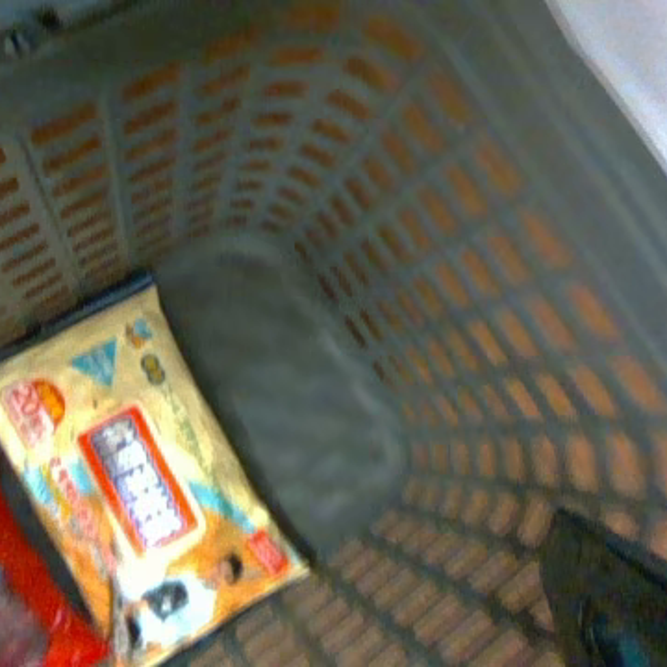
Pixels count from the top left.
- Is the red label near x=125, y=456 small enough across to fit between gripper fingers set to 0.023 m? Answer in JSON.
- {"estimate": false}
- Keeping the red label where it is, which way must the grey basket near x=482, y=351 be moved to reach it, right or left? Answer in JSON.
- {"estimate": "left"}
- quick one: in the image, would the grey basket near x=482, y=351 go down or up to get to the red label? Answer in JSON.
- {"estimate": "down"}
